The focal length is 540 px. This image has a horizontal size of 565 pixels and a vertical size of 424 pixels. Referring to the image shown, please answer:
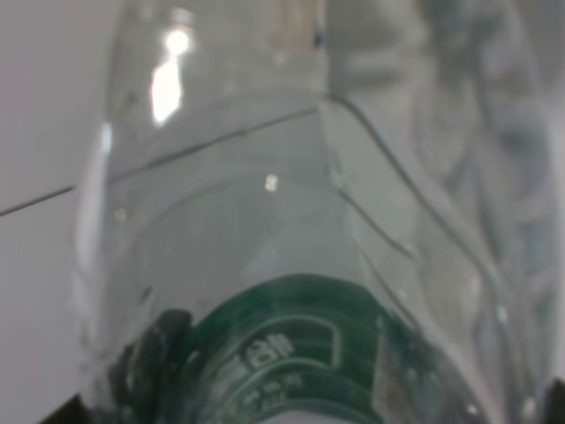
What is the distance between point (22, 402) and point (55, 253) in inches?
3.75

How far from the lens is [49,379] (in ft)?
1.151

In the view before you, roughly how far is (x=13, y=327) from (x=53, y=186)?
9.4 cm

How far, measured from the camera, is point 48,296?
35.4 cm

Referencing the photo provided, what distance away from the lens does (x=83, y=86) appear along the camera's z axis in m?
0.366

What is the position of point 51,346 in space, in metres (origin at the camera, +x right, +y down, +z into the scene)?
(-0.149, 0.090, 0.353)

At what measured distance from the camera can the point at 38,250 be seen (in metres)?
0.353

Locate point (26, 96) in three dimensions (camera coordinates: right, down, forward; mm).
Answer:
(-168, -73, 357)

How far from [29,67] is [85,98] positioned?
0.127 feet

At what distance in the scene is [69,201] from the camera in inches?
14.36

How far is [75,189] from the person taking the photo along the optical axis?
366 mm

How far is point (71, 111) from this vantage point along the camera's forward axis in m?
0.366

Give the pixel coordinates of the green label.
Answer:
(288, 349)

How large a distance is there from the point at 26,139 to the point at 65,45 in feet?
0.222

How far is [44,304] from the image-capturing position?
0.352 metres
